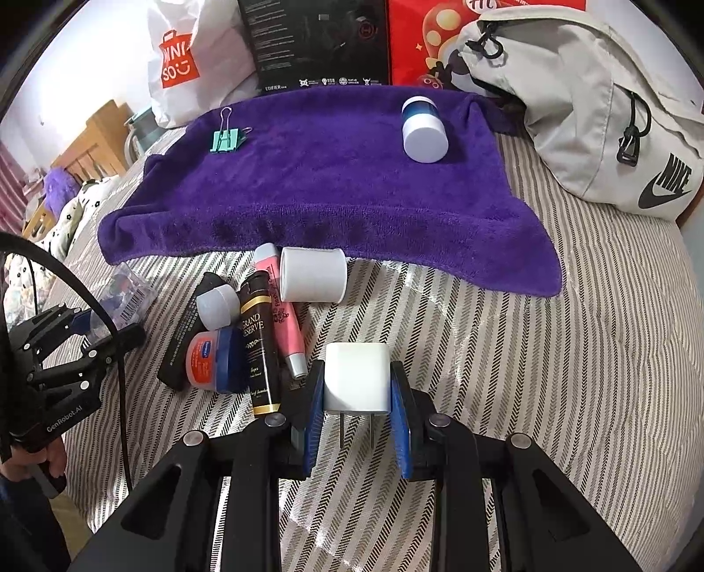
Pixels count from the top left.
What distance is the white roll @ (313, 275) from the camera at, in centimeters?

13.0

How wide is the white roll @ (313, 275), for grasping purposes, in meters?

0.033

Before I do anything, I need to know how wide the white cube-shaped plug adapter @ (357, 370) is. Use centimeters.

2.6

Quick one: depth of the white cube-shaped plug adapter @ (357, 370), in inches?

4.0

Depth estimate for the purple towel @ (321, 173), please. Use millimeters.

202

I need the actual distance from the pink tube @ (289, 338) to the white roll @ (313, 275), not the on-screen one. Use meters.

0.035

